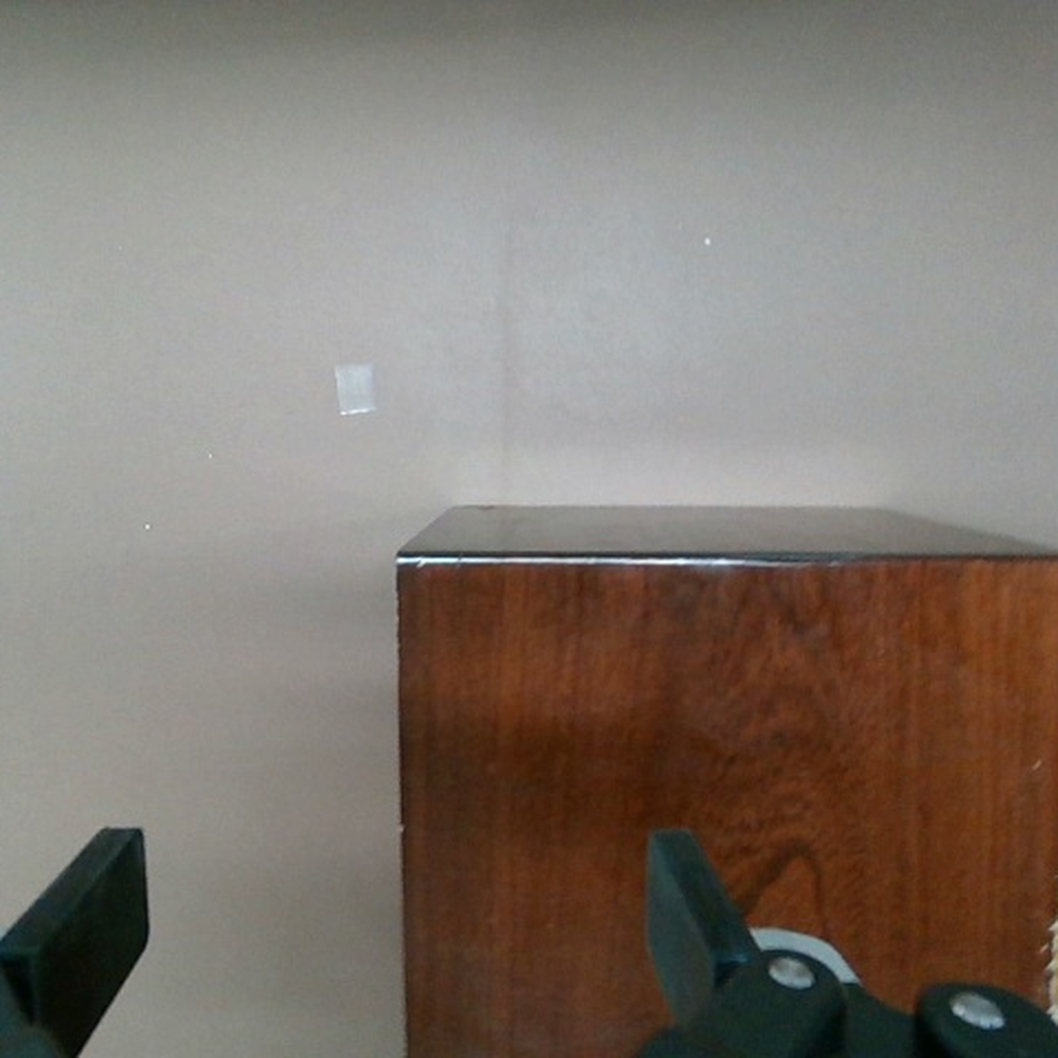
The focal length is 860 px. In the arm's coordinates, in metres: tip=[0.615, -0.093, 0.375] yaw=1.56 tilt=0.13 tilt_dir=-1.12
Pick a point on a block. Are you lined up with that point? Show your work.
Block: pixel (832, 693)
Going straight down, the gripper lands at: (474, 634)
Gap right in the picture ≈ 0.135 m
Gap up in the picture ≈ -0.022 m
Picture right, in the arm's axes = (cos(yaw), sin(yaw)) = (cos(1.56), sin(1.56)) = (0.011, 1.000)
Picture up, in the arm's axes = (-sin(yaw), cos(yaw)) = (-1.000, 0.011)
Move = gap right × picture right + gap up × picture up = 0.135 × (0.011, 1.000) + (-0.022) × (-1.000, 0.011) = (0.023, 0.135) m
Target = tip + move = (0.615, -0.093) + (0.023, 0.135) = (0.638, 0.042) m
Length of the move = √(0.023² + 0.135²) = 0.137 m
Lined up (within 0.02 m)? 0.137 ≥ 0.02, so no
